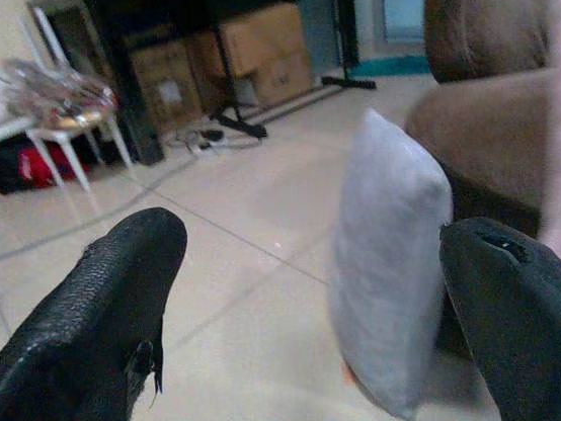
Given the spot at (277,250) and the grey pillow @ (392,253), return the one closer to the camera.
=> Closer: the grey pillow @ (392,253)
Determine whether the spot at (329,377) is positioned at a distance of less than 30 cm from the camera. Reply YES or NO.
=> NO
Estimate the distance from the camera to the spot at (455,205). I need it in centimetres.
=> Close to 54.1 cm.
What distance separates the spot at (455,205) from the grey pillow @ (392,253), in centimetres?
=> Around 12.4 cm.
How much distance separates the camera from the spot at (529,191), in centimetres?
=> I'd say 44.0 cm.
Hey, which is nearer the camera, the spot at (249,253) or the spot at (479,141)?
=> I'd say the spot at (479,141).
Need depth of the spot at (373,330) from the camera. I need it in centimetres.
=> It's about 56.7 cm away.
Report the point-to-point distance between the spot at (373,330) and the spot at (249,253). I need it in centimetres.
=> That's roughly 52.4 cm.
